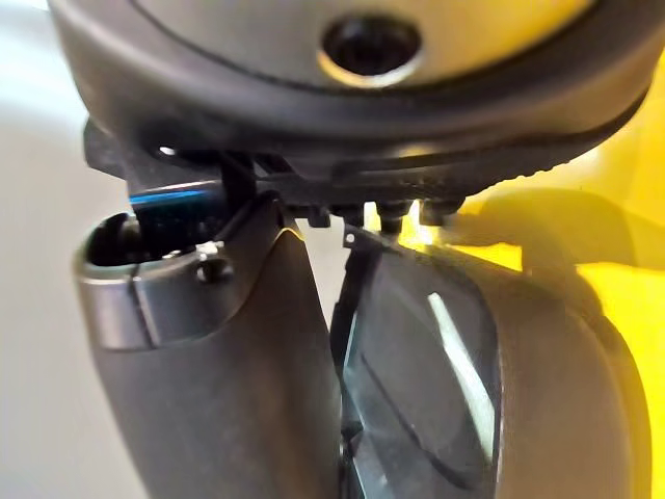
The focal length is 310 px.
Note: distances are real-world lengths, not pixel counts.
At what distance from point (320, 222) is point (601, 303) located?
0.110 meters

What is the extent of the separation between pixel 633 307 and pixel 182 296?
14.4cm

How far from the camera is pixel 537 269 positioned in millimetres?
134

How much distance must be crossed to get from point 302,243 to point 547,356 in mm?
75

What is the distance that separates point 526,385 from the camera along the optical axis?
0.084m

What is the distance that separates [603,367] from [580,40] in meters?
0.088

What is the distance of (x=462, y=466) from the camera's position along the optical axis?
95 millimetres

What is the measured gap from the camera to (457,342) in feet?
0.345

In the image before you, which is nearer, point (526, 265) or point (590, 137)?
point (590, 137)

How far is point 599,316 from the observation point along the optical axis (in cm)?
11.9

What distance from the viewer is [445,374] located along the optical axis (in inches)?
4.25

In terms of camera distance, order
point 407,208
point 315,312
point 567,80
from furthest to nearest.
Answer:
point 407,208, point 315,312, point 567,80

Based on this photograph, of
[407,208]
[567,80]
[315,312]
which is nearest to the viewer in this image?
[567,80]

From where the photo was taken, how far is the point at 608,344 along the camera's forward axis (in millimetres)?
116

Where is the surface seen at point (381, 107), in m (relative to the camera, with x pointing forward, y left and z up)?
(0.052, -0.007, 0.024)

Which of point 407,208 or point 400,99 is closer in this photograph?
point 400,99

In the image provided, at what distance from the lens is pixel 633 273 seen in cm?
11.2

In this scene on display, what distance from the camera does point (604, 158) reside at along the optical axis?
0.118m

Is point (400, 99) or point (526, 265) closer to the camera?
point (400, 99)

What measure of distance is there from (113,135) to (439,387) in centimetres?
11.6

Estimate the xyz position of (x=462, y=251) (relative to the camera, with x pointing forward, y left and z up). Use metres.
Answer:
(0.144, -0.057, 0.001)

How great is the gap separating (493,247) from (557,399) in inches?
2.46

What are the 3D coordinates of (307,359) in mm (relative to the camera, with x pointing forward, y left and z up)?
(70, 7, -23)
